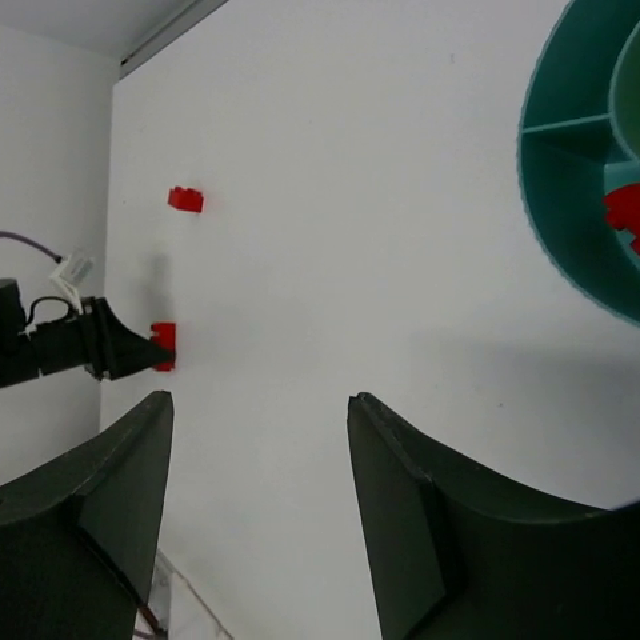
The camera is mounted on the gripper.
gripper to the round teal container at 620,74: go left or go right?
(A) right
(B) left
A

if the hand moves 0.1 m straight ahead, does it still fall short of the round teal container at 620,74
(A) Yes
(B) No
B

